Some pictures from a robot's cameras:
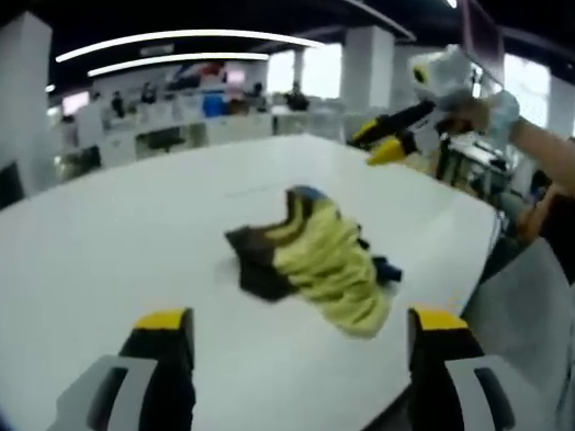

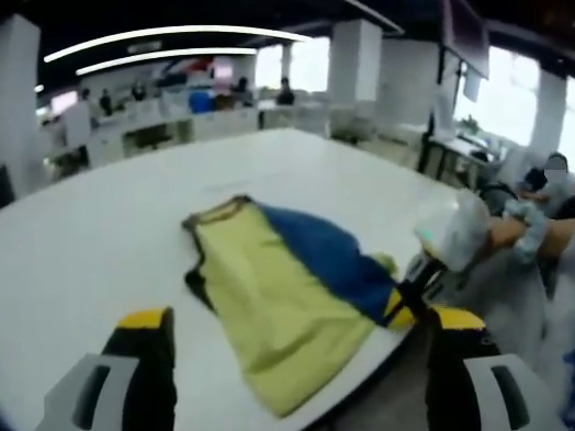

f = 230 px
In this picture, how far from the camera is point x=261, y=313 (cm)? 28.2cm.
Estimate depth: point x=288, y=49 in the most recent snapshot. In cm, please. 484.1cm.
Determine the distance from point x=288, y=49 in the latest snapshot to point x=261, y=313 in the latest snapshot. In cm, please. 627.3cm.
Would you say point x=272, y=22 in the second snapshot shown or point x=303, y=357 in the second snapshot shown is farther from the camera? Point x=272, y=22 in the second snapshot shown.
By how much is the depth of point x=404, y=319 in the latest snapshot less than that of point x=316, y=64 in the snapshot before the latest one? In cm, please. 444.4cm.
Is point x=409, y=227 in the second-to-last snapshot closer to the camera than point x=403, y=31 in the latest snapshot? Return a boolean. True
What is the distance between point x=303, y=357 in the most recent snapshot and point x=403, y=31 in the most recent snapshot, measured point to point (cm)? 551.9cm.
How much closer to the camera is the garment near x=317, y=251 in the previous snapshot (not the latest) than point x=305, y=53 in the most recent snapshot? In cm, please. 423.1cm.
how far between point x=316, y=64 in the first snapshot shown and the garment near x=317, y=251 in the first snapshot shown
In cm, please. 571.9cm.
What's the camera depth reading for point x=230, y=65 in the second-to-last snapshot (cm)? 510.0cm.
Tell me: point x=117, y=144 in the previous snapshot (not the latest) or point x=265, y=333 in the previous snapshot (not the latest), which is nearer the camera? Point x=265, y=333 in the previous snapshot (not the latest).
